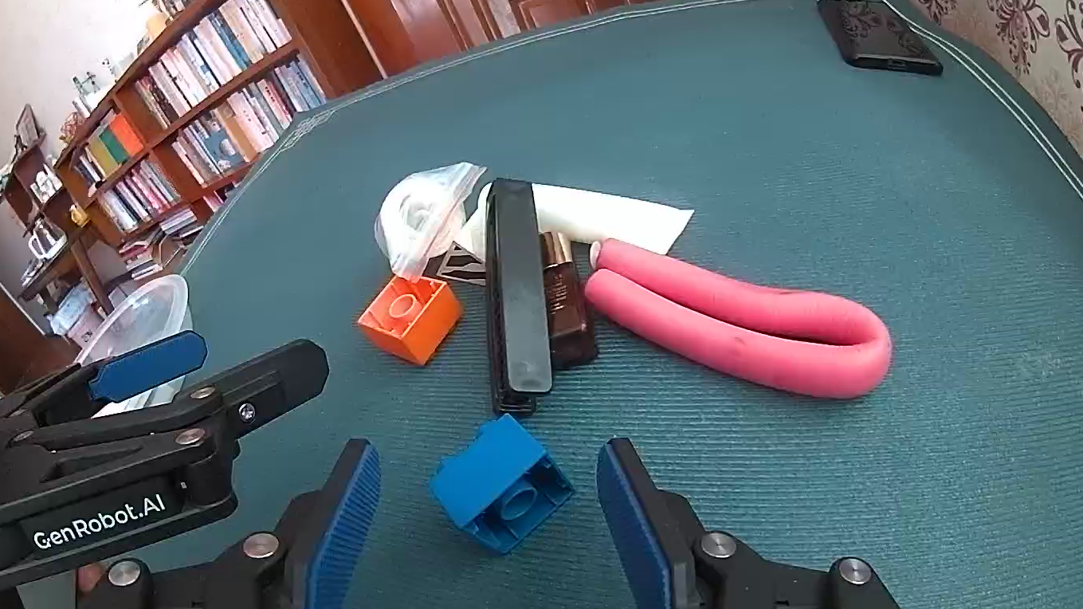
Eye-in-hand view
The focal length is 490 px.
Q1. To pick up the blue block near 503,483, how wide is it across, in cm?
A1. 3.1 centimetres.

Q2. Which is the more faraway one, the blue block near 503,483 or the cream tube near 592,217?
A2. The cream tube.

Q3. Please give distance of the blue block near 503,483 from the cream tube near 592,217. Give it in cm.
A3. 12.1 centimetres.

